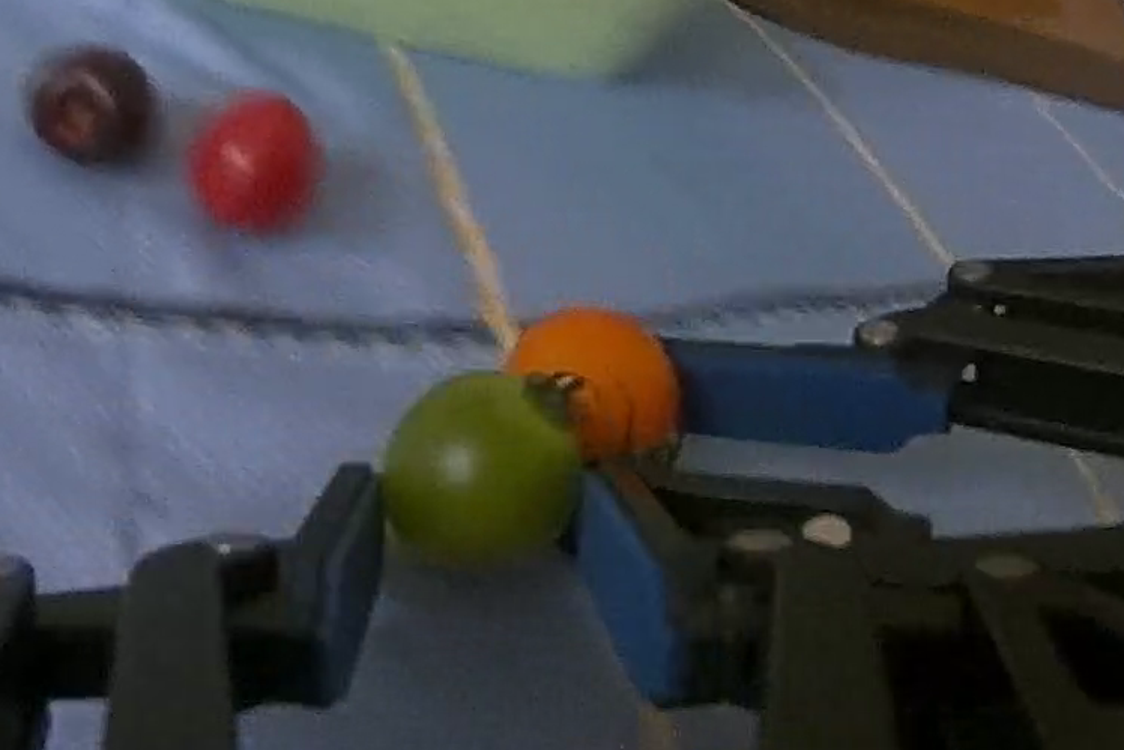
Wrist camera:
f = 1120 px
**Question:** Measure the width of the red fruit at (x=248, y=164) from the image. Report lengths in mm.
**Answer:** About 25mm, judging by the image.

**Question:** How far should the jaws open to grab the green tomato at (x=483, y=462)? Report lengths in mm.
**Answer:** Probably around 29mm.

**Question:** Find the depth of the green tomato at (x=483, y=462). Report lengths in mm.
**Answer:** 154mm or so.

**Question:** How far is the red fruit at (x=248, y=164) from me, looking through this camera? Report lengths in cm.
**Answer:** About 20.7cm from the camera.

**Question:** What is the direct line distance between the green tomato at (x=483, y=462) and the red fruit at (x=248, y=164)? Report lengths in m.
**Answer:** My estimate is 0.082m.

